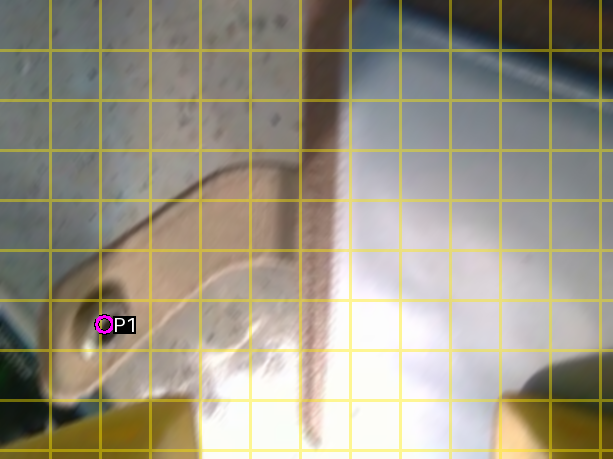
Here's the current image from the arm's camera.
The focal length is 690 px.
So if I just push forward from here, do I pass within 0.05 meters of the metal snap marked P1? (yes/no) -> yes
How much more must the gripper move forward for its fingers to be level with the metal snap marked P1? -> 0.012 meters
